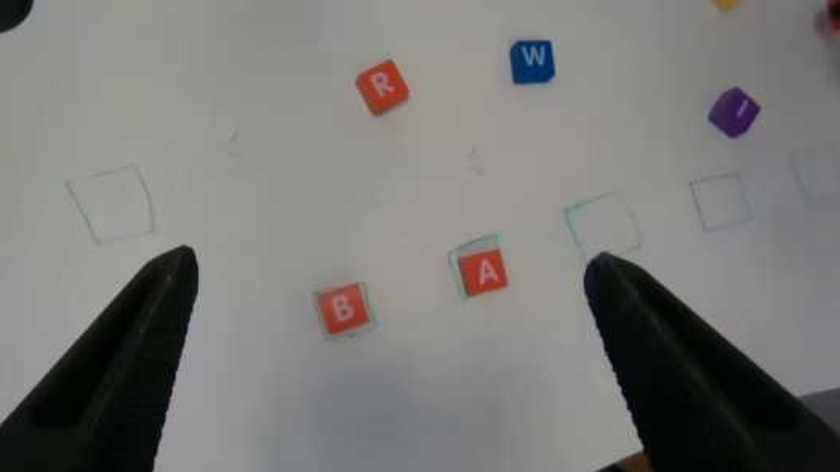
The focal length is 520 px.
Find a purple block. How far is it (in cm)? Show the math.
Position in the image: (735, 111)
Opposite edges: (718, 99), (749, 124)
Span in the image = sqrt((749 - 718)^2 + (124 - 99)^2) = 40 px
Actual span ≈ 3.4 cm
Depth = focal length * actual span / span in the image = 520 * 3.4 / 40 = 44.2 cm
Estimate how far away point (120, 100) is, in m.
0.37
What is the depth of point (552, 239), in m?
0.42
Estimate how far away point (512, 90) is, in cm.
42.1
